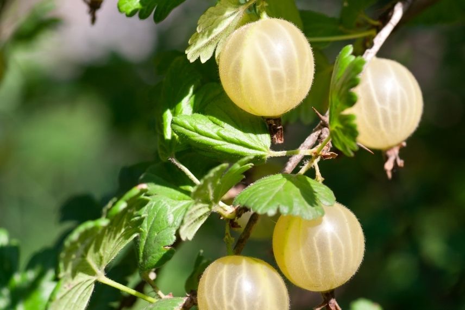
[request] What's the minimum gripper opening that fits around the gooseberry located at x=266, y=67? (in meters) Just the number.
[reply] 0.017
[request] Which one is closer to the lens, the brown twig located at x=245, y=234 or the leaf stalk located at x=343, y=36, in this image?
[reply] brown twig
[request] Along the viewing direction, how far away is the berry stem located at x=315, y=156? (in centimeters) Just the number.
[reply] 15.3
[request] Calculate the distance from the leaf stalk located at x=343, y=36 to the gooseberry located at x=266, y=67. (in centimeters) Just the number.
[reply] 4.2
